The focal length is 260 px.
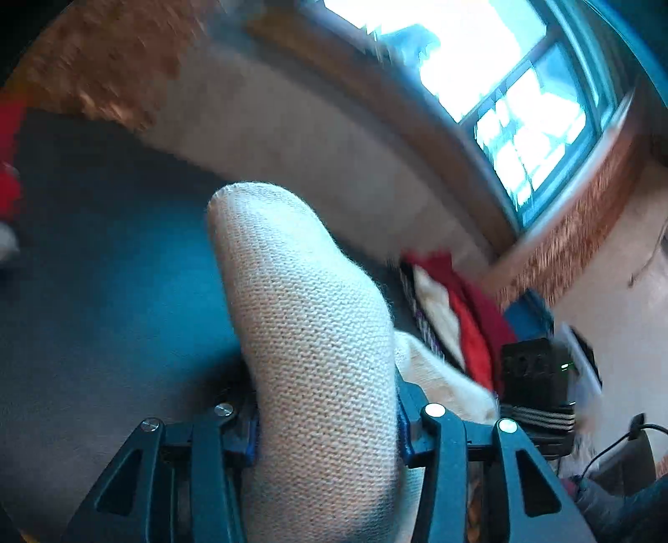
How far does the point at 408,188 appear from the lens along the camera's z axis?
0.696m

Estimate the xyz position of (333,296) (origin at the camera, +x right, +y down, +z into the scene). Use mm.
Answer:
(1, 3, 87)

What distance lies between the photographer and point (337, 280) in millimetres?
93

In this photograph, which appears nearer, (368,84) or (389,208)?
(368,84)

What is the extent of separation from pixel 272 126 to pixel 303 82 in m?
0.129

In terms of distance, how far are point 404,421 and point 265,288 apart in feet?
0.218

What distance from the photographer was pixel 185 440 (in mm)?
62

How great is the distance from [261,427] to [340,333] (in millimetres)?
40

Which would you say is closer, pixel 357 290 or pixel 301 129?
pixel 357 290

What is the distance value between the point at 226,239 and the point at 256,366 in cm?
4.9

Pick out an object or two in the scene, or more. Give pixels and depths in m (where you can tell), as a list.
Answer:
- bright window (514, 96)
- white sweater (309, 334): 0.079 m

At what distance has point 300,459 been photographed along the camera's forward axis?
6.3cm

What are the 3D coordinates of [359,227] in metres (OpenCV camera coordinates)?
(0.088, -0.184, 0.769)

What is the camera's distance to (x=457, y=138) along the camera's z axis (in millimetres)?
592

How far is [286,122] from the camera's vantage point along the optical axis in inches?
19.93

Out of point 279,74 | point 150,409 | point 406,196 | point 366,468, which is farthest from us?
point 406,196

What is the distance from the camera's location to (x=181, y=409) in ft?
0.522

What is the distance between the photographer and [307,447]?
6.4 cm
